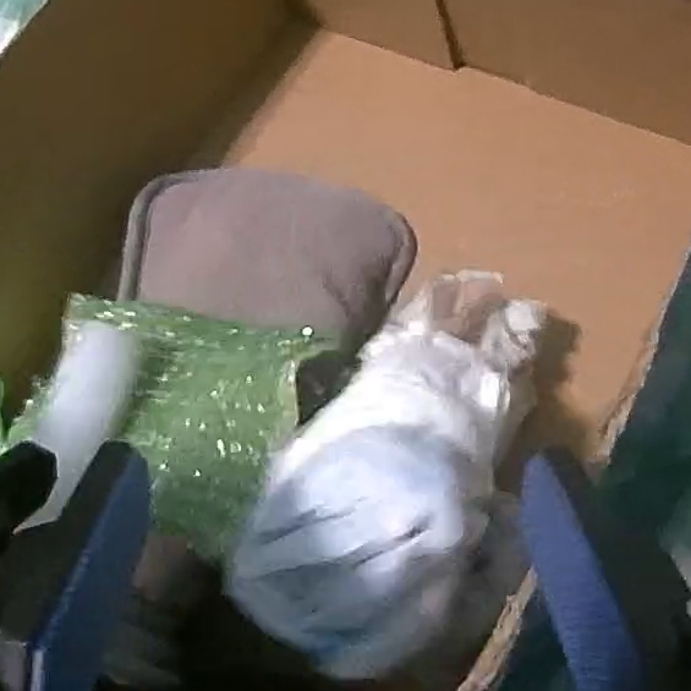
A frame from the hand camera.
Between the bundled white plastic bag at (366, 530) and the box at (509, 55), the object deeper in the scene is the box.
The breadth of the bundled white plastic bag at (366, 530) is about 5.0 cm.
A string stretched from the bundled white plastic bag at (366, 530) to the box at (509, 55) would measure 19.7 cm.
